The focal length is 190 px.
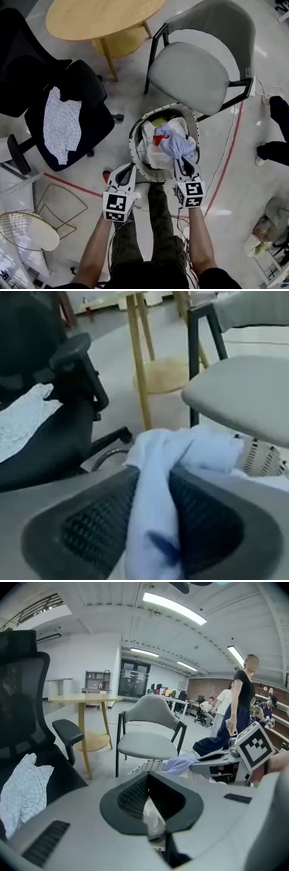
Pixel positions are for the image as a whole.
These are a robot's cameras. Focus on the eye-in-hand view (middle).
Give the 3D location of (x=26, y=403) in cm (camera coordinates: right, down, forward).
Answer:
(-41.2, -8.8, 61.9)

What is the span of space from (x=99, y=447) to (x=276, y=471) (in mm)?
782

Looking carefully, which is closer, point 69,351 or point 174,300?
point 69,351

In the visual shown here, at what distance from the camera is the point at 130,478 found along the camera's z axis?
0.108 m

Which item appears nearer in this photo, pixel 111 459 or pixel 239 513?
pixel 239 513

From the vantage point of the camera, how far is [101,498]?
86mm

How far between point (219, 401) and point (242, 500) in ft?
1.291

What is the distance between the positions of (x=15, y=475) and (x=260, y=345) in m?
1.838

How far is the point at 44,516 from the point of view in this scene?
0.066 metres

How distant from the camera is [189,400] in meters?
0.476

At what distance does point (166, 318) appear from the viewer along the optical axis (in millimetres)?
2459

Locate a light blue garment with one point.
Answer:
[151,543]

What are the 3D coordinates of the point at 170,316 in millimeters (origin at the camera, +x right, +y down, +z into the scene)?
(385, -1779, 2492)

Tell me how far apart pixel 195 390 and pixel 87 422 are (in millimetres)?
309

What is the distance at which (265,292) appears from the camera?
0.416 m

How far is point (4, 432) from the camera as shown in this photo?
0.512 meters

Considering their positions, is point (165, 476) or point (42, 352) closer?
point (165, 476)

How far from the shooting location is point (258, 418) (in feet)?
1.173
